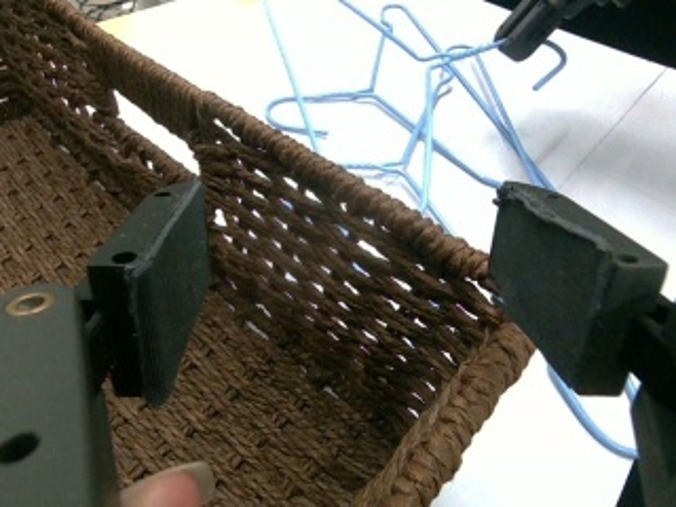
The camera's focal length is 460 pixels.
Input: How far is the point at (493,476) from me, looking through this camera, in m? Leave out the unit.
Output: 0.21
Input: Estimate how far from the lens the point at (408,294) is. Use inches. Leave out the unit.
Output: 6
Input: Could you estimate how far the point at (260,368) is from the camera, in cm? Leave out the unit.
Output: 22
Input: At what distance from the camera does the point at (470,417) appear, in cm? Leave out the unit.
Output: 10
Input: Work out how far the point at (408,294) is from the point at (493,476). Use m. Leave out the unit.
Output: 0.11
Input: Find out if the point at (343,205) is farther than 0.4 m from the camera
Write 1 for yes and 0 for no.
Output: 0
